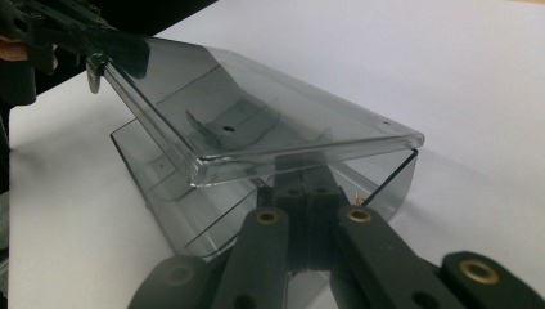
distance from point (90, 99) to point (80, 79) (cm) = 9.7
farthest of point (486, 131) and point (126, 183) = point (126, 183)
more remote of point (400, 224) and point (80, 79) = point (80, 79)
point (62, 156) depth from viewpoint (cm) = 29.8
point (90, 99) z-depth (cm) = 37.6
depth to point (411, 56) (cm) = 26.2
